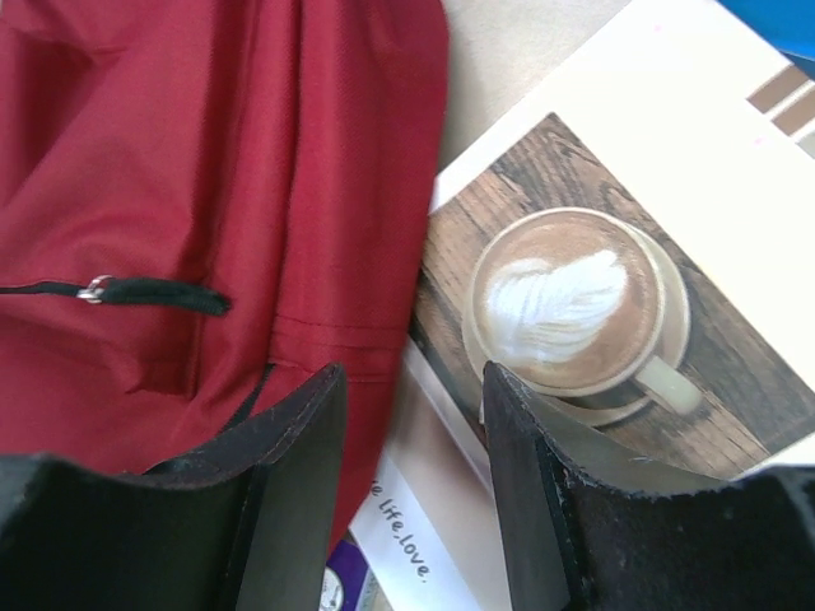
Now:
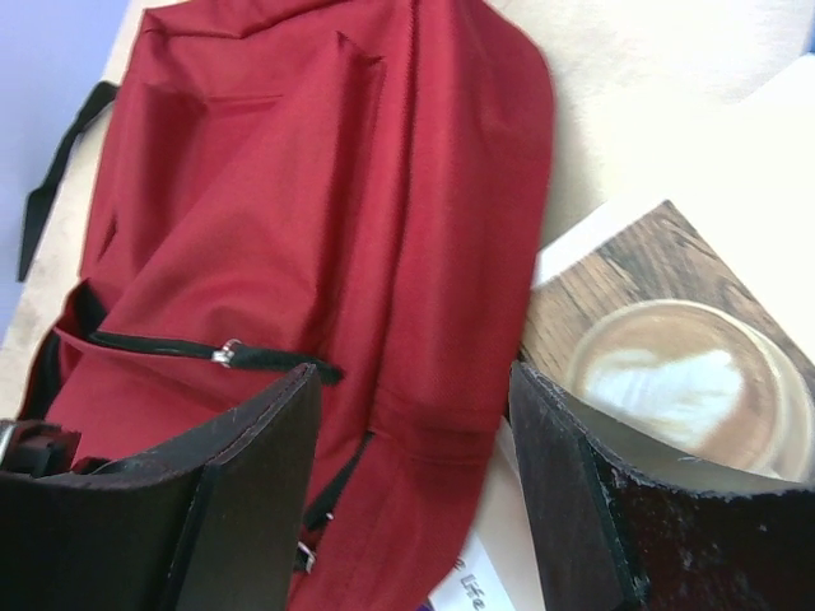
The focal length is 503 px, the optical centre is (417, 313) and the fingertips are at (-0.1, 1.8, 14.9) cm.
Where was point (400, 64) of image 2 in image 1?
out of view
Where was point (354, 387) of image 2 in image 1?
[248, 317]
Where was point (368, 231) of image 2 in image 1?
[253, 153]
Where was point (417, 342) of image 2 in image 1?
[314, 264]
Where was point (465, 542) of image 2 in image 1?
[379, 465]
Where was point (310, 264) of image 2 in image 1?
[184, 190]
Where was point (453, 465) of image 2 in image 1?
[360, 384]
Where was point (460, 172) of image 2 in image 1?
[350, 89]
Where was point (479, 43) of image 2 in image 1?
out of view
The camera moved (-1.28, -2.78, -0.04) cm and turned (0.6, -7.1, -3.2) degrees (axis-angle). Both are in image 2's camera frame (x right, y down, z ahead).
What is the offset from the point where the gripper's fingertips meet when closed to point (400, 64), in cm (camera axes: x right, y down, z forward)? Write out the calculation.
Same point in image 1: out of view, so can't triangulate
Depth by eye ≈ 19.5 cm
Right of the camera ≈ -0.7 cm
Down from the camera ≈ -9.8 cm
Offset = (right, down, depth) - fingertips = (-0.7, -9.8, 19.5) - (-0.1, 1.8, 14.9) = (-0.6, -11.6, 4.6) cm
Is that point where the fingertips would close? no
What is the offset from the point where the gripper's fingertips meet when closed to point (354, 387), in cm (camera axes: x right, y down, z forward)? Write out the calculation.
Same point in image 1: (248, 317)
Lens distortion: small
With the camera's turn undone = (248, 317) rotated by (-0.6, 7.1, 3.2) degrees = (315, 315)
Shift in y = 315 - 387 = -72 px
Pixels from centre = 315 - 313 = 2 px
Depth = (focal length × move down - pixels from centre × move ahead) / shift = (503 × (-2.78) - 2 × (-0.04)) / (-72) = (-1398.34 - (-0.08)) / (-72) = -1398.26 / (-72) = 19.4 cm
Right of the camera = (x - centre x) × depth / focal length = (354 - 417) × 19.4 / 503 = -2.4 cm
Down from the camera = (y - centre y) × depth / focal length = (387 - 313) × 19.4 / 503 = 2.9 cm
Offset = (right, down, depth) - fingertips = (-2.4, 2.9, 19.4) - (-0.1, 1.8, 14.9) = (-2.3, 1.1, 4.5) cm
Is that point where the fingertips would close? no
